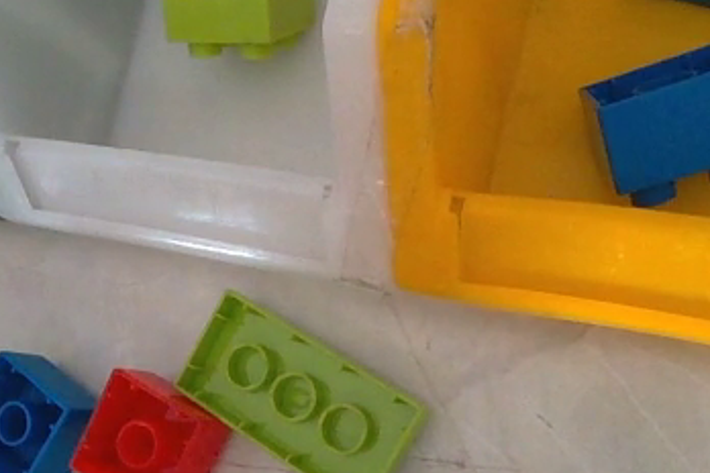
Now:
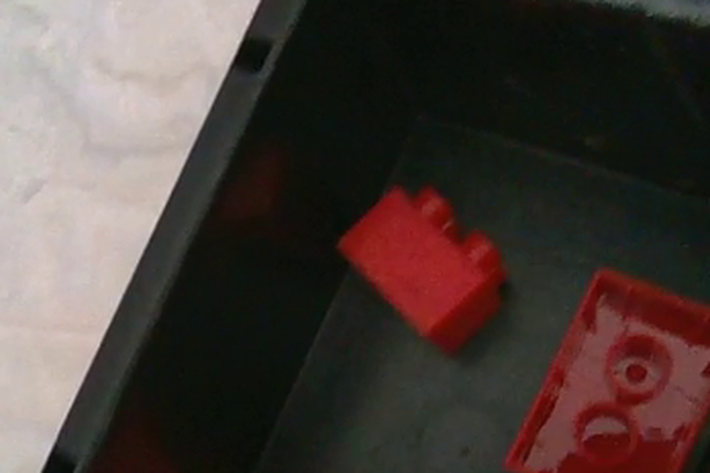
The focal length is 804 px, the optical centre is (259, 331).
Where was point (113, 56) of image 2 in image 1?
out of view
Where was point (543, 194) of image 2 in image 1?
out of view
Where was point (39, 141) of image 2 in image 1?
out of view
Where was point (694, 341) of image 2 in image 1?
out of view
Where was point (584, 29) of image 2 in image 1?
out of view
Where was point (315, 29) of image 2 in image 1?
out of view
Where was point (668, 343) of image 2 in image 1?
out of view
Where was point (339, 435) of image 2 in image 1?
out of view
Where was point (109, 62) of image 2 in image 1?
out of view
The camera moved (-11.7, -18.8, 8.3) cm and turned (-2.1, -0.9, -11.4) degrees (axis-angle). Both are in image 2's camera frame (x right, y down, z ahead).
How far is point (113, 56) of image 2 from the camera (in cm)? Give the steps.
Same point in image 1: out of view, so can't triangulate
Depth by eye ≈ 26.9 cm
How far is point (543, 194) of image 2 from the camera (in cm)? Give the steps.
Same point in image 1: out of view, so can't triangulate
Depth by eye ≈ 20.3 cm
